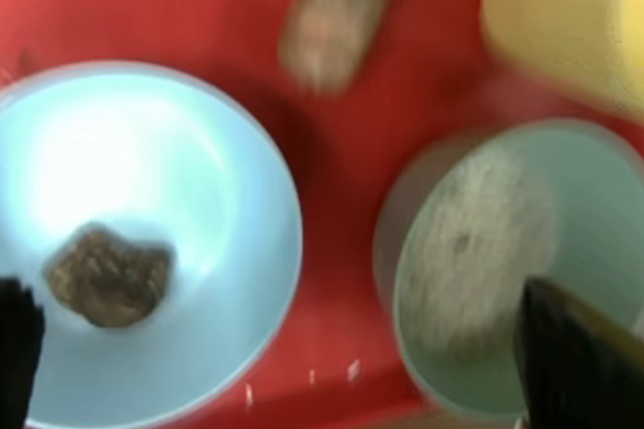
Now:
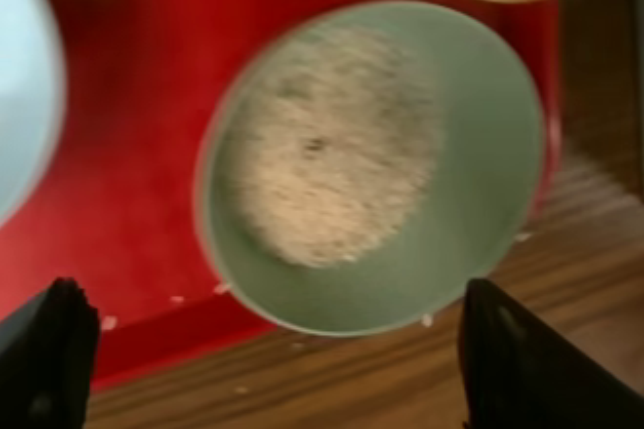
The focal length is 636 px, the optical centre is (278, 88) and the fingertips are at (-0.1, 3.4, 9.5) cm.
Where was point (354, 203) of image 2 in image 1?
[486, 296]
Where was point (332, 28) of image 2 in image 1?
[494, 143]
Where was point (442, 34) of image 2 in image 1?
[574, 157]
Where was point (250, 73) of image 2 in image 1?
[424, 170]
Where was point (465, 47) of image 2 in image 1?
[594, 171]
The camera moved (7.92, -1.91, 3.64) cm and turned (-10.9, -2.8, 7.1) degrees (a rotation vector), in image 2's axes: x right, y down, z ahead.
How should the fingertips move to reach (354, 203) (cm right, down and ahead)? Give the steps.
Same point in image 1: (486, 296)
Lens distortion: small
With the camera's turn undone = (486, 296) rotated by (10.9, 2.8, -7.1) degrees = (529, 143)
Disparity in x = 529 − 354 = 175 px
Pixels from centre = 529 − 278 = 251 px
Depth = (focal length × move right − pixels from centre × move ahead) / disparity = (636 × 7.92 − 251 × 3.64) / 175 = (5037.12 − 913.64) / 175 = 4123.48 / 175 = 23.6 cm
Right of the camera = (x − centre x) × depth / focal length = (354 − 278) × 23.6 / 636 = 2.8 cm
Down from the camera = (y − centre y) × depth / focal length = (203 − 88) × 23.6 / 636 = 4.3 cm
Offset = (right, down, depth) − fingertips = (2.8, 4.3, 23.6) − (-0.1, 3.4, 9.5) = (2.9, 0.9, 14.1) cm
Between the fingers? no
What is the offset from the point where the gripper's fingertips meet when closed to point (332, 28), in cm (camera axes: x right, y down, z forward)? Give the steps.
Same point in image 1: (494, 143)
Lens distortion: small
With the camera's turn undone = (494, 143) rotated by (10.9, 2.8, -7.1) degrees = (528, -8)
Disparity in x = 528 − 332 = 196 px
Pixels from centre = 528 − 278 = 250 px
Depth = (focal length × move right − pixels from centre × move ahead) / disparity = (636 × 7.92 − 250 × 3.64) / 196 = (5037.12 − 910) / 196 = 4127.12 / 196 = 21.1 cm
Right of the camera = (x − centre x) × depth / focal length = (332 − 278) × 21.1 / 636 = 1.8 cm
Down from the camera = (y − centre y) × depth / focal length = (28 − 88) × 21.1 / 636 = -2.0 cm
Offset = (right, down, depth) − fingertips = (1.8, -2.0, 21.1) − (-0.1, 3.4, 9.5) = (1.9, -5.4, 11.6) cm
Between the fingers? no
